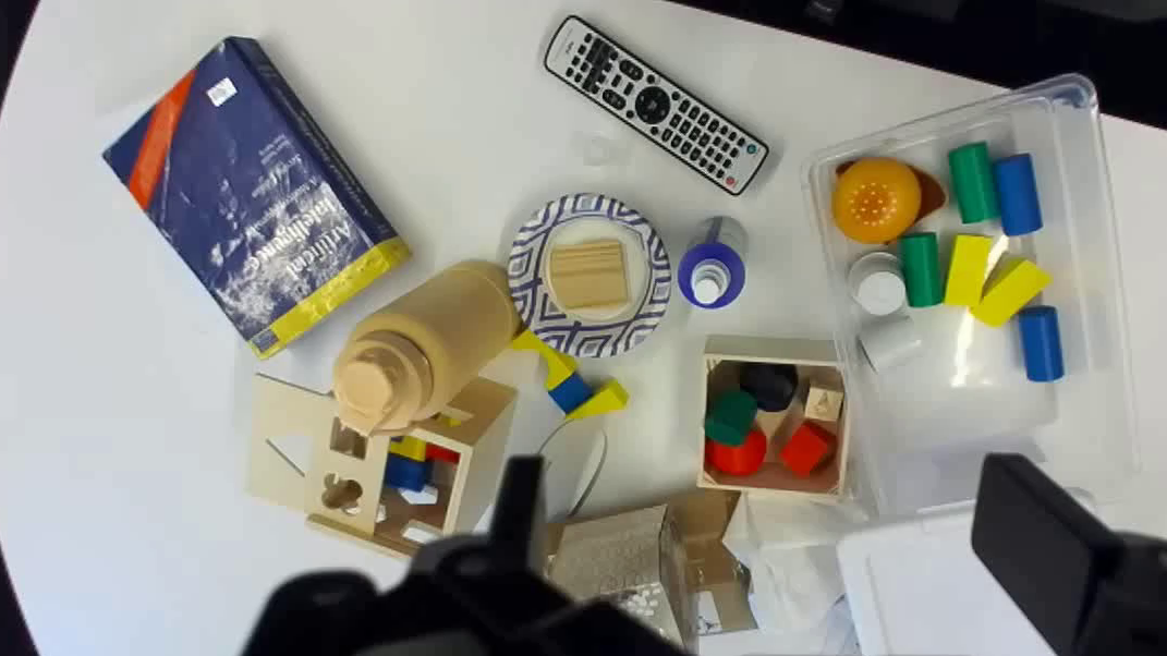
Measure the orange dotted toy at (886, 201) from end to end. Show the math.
Real size ~ 7.1 cm
Edge pixels: (833, 201), (920, 201)
Size in the image = 920 - 833 = 87 px
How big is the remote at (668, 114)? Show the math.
Real size ~ 20.6 cm
Edge pixels: (553, 36), (754, 173)
Size in the image = sqrt((754 - 553)**2 + (173 - 36)**2) = 243 px
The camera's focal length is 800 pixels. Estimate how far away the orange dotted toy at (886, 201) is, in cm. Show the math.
Depth = focal length * real size / size in the image = 800 * 7.1 / 87 = 65.3 cm
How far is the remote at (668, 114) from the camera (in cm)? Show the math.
Depth = focal length * real size / size in the image = 800 * 20.6 / 243 = 67.8 cm
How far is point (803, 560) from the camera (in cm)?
76.6
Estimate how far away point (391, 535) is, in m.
0.75
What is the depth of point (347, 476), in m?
0.73
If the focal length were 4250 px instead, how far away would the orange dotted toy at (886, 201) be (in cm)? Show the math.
Depth = focal length * real size / size in the image = 4250 * 7.1 / 87 = 346.8 cm
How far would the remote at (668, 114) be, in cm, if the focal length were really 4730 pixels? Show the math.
Depth = focal length * real size / size in the image = 4730 * 20.6 / 243 = 401.0 cm
